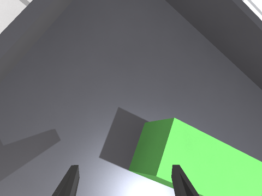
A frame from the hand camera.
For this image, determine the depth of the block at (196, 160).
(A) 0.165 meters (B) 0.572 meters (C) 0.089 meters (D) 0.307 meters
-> A
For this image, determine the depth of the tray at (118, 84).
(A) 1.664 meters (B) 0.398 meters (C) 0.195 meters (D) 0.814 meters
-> C
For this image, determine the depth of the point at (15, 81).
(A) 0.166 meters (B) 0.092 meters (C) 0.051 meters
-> A
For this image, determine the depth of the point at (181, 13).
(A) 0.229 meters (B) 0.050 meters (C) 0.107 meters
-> A
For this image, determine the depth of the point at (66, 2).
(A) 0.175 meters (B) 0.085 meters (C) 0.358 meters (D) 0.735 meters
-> A
